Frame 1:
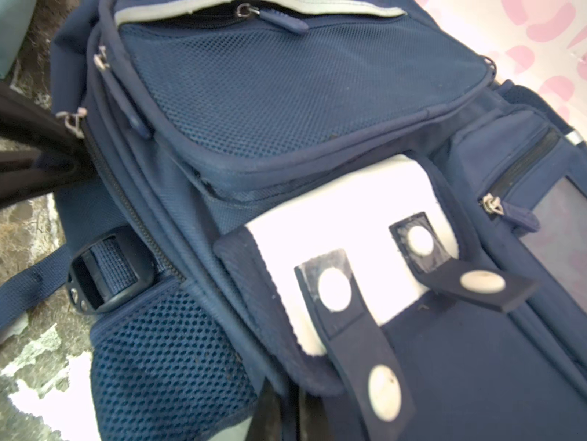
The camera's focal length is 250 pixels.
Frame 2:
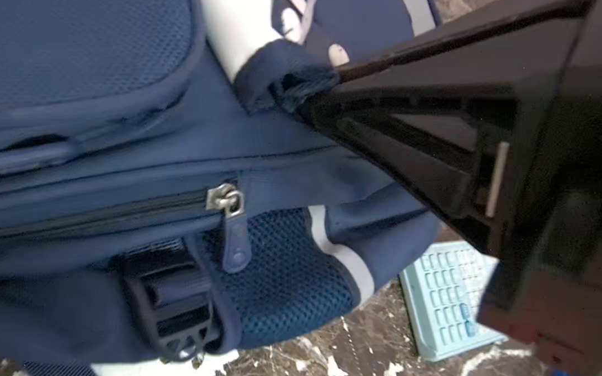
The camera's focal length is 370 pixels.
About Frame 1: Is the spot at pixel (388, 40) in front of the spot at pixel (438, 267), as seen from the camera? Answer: no
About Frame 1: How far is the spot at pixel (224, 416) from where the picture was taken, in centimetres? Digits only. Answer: 11.0
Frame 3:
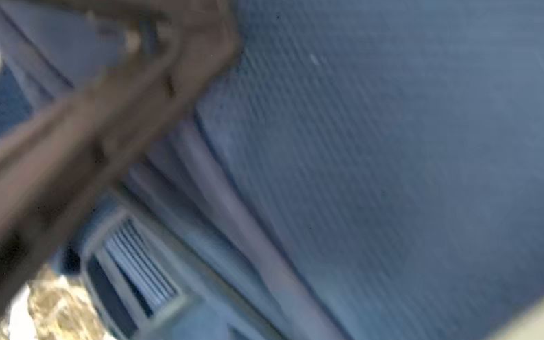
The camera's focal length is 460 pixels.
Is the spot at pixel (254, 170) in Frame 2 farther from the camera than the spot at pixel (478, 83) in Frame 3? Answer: yes
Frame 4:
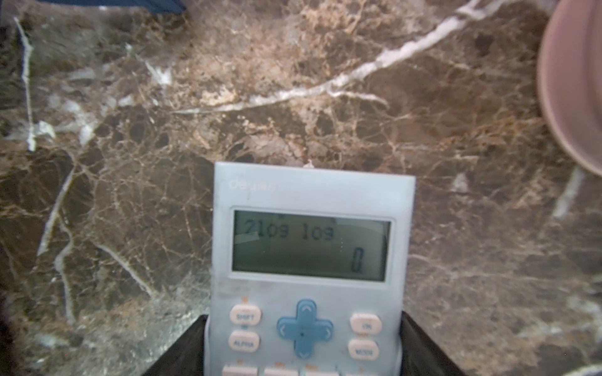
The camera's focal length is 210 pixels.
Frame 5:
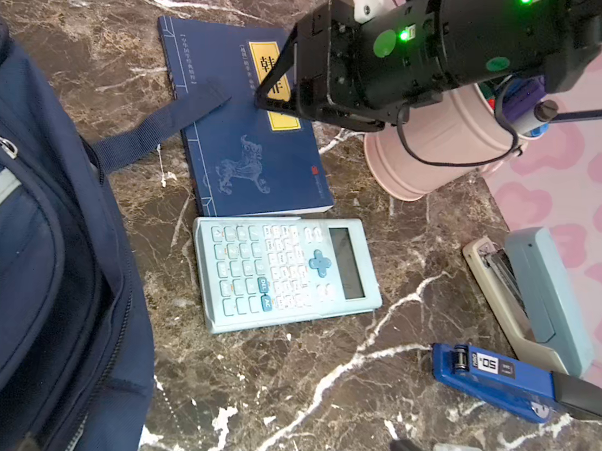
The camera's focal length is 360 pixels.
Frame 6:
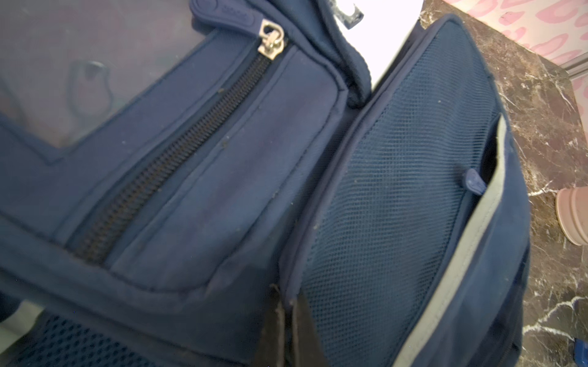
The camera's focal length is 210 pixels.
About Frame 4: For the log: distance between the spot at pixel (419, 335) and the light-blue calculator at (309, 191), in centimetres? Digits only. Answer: 6.0
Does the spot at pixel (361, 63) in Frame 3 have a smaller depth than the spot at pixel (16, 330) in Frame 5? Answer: yes
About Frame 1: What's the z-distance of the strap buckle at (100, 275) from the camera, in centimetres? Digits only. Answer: 11.9
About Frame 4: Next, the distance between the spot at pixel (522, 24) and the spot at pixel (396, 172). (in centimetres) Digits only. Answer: 7.8
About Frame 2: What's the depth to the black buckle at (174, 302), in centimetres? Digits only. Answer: 12.9
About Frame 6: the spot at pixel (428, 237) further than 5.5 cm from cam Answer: yes
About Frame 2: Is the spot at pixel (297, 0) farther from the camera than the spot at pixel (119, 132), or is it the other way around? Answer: spot at pixel (297, 0)
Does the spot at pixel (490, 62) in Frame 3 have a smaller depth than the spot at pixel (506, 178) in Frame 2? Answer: yes
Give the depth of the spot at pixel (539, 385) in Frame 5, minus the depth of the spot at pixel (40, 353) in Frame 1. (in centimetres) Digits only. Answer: 21.2
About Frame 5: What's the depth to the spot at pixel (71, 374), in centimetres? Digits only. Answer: 14.3
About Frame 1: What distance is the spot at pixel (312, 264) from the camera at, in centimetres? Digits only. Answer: 9.9
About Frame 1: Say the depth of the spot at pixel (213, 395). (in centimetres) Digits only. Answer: 11.3
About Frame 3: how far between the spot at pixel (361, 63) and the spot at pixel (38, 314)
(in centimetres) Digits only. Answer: 19.5
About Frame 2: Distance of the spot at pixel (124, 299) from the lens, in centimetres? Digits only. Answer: 12.5
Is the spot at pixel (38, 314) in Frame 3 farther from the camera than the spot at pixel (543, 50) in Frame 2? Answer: yes
